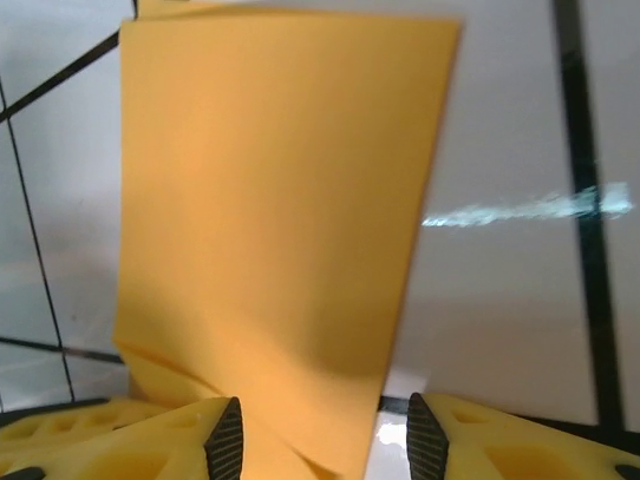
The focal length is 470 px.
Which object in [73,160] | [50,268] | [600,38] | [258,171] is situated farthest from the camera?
[50,268]

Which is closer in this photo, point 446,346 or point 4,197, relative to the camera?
point 446,346

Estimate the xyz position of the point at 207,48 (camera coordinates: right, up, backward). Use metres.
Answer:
(-0.027, 0.046, -0.113)

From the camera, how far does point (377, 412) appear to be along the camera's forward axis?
0.101 meters

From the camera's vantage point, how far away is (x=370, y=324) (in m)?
0.098

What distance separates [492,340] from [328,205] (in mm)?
42

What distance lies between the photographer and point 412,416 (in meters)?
0.089

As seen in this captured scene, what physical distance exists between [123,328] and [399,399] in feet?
0.342

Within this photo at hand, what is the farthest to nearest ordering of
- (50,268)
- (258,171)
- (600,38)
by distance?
(50,268) → (258,171) → (600,38)

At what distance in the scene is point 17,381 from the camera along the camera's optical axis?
0.238m

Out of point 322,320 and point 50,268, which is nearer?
point 322,320

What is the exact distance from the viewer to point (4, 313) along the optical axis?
231mm

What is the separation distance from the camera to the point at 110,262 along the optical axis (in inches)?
6.22

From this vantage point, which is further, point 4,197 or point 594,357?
point 4,197

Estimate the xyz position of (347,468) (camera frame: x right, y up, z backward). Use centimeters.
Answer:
(0.7, -5.4, -10.9)

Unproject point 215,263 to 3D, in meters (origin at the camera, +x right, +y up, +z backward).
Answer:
(-0.028, -0.006, -0.124)

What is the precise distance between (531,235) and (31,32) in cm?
17.7

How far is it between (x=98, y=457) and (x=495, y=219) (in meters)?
0.072

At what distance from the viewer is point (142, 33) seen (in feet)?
0.413

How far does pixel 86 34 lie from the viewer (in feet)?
0.466

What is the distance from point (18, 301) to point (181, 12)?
6.71 inches

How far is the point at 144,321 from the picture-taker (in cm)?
14.9
